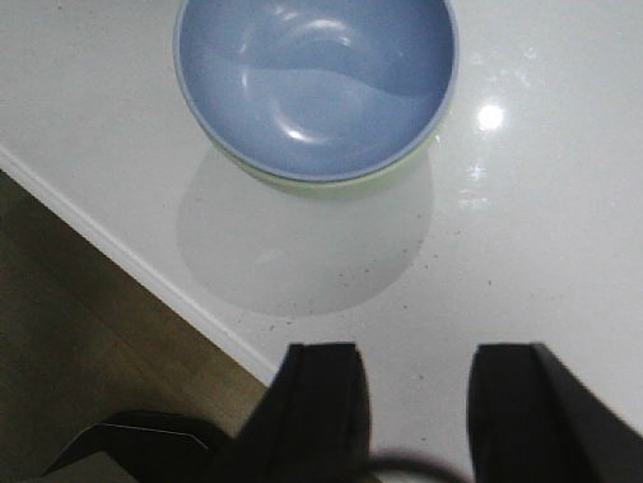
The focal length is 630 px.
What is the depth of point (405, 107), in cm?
34.1
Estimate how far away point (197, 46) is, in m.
0.310
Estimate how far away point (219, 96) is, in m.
0.323
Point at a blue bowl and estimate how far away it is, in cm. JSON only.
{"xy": [315, 38], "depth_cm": 35.3}
